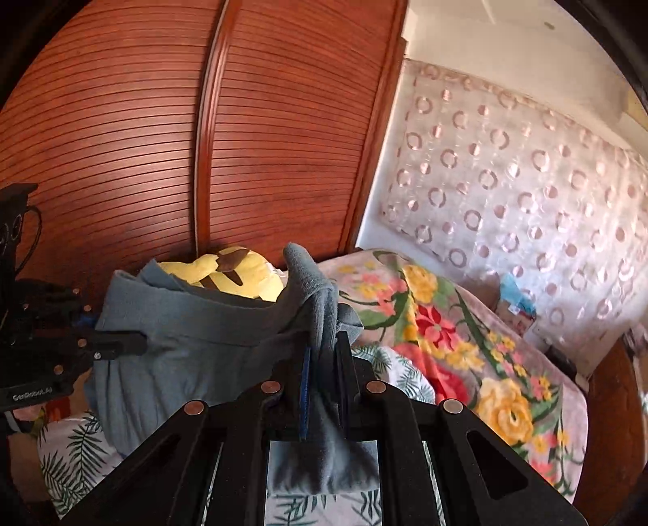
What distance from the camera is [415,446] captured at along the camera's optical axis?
0.05 meters

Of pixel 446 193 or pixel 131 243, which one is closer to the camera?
pixel 131 243

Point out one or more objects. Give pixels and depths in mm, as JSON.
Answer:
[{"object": "bed", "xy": [466, 344], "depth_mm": 816}]

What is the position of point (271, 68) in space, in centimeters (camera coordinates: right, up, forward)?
(-14.2, 58.8, 51.6)

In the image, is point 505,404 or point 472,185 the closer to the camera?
point 505,404

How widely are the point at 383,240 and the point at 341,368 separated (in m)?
2.09

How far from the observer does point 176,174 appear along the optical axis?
1.845 ft

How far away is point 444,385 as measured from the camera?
2.124ft

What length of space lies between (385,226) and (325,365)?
2.06 meters

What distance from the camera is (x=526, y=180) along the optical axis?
1.13m

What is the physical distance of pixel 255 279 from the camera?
55.2cm

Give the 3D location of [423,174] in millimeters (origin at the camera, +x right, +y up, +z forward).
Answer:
(763, 772, 1664)

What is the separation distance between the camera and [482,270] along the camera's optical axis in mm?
1525

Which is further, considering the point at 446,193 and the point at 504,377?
the point at 446,193

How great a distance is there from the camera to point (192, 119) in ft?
1.64

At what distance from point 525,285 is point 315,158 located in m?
1.58

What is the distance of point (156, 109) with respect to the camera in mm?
413

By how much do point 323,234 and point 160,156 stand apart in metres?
0.75
